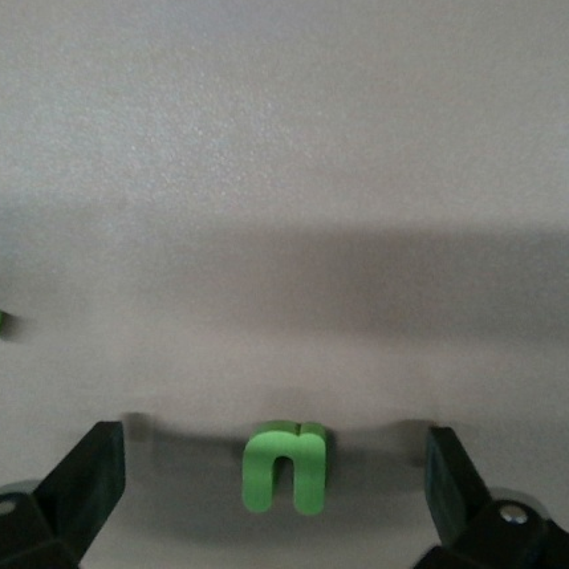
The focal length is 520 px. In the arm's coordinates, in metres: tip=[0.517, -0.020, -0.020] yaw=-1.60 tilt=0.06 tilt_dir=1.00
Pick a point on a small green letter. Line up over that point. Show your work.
Small green letter: pixel (279, 439)
Where the gripper would land: (275, 450)
Gap right in the picture ≈ 0.004 m
Gap up in the picture ≈ 0.012 m
Picture right, in the arm's axes = (cos(yaw), sin(yaw)) = (cos(-1.60), sin(-1.60)) = (-0.029, -1.000)
Picture up, in the arm's axes = (-sin(yaw), cos(yaw)) = (1.000, -0.029)
Move = gap right × picture right + gap up × picture up = 0.004 × (-0.029, -1.000) + 0.012 × (1.000, -0.029) = (0.012, -0.004) m
Goal = tip + move = (0.517, -0.020) + (0.012, -0.004) = (0.529, -0.024) m
Length of the move = √(0.012² + (-0.004)²) = 0.013 m
Already lined up (within 0.02 m)? 0.013 < 0.02, so yes
